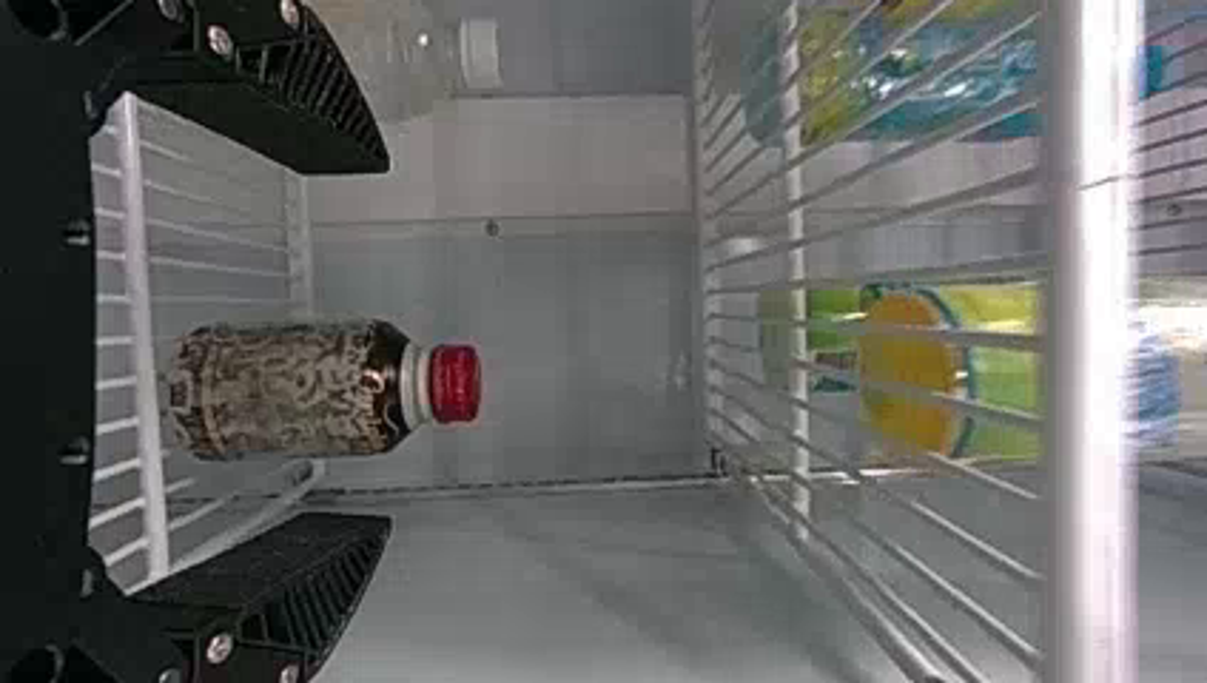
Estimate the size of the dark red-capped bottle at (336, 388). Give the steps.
Real span ≈ 13.2 cm
Edge pixels: (169, 392), (479, 385)
Span in pixels = √((479 - 169)² + (392 - 385)²) = 310 px
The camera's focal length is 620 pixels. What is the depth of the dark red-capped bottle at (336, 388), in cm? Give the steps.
Depth = focal length · real span / span in pixels = 620 · 13.2 / 310 = 26.4 cm
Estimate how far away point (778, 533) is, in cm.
33.0
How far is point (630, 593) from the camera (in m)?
0.27
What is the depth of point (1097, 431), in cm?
11.3
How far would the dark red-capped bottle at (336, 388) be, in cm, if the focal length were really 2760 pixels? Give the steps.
Depth = focal length · real span / span in pixels = 2760 · 13.2 / 310 = 117.5 cm
